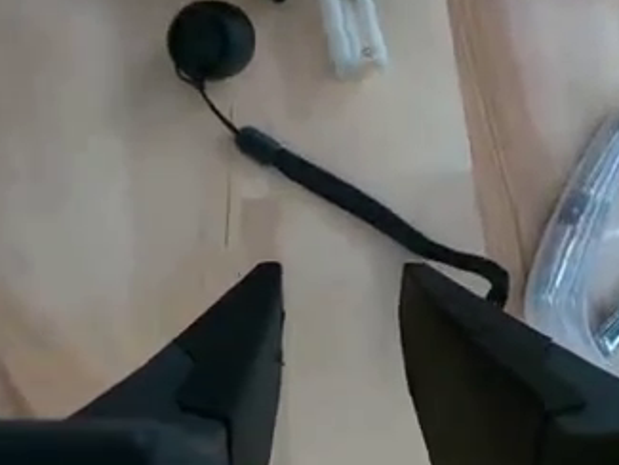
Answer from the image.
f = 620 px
Q1. Which would survive longer if the image were gradually cropped from the right: the black cap at column 210, row 37 or the lanyard?
A1. the black cap

Q2. To reach the black cap at column 210, row 37 starting at the lanyard, which would be the wrong way to move in the image, left or right?
A2. right

